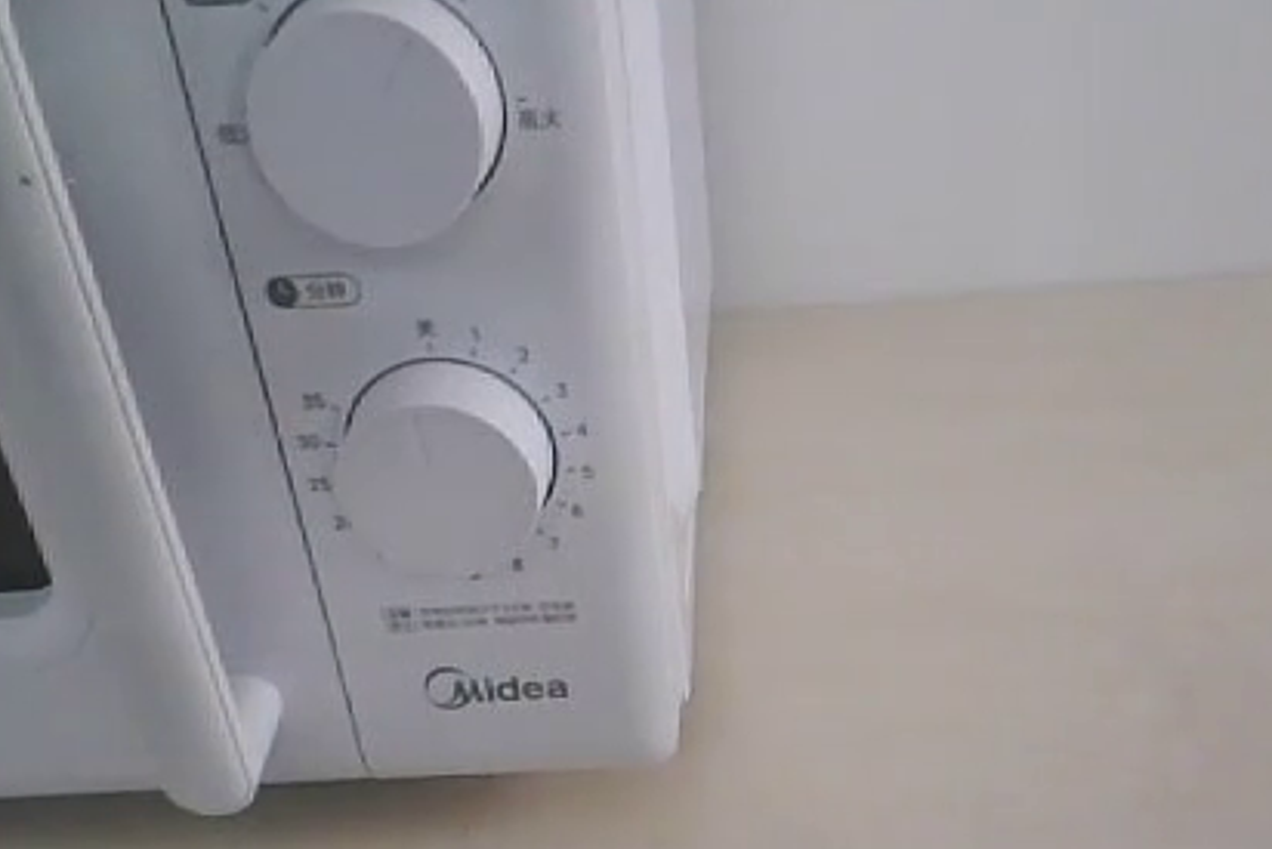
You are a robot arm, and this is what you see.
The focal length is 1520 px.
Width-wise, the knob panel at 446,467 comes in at 4.6 cm.
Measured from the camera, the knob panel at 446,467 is 32.1 cm away.
